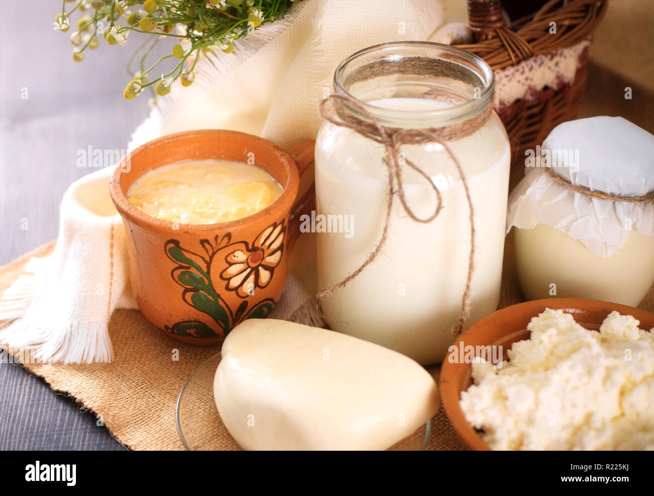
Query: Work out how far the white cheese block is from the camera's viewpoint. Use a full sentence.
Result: Measured from the camera, the white cheese block is 49 cm away.
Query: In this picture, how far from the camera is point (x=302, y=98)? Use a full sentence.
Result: Measured from the camera, point (x=302, y=98) is 61 cm away.
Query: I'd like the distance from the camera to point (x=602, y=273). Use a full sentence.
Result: The depth at point (x=602, y=273) is 57 cm.
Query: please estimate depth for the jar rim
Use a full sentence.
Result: The distance from the camera to the jar rim is 56 cm.
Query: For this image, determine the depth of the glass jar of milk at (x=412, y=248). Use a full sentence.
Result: The estimated depth of the glass jar of milk at (x=412, y=248) from the camera is 53 cm.
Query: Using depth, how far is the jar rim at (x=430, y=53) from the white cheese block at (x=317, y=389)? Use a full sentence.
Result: Going straight from the jar rim at (x=430, y=53) to the white cheese block at (x=317, y=389) covers 20 cm.
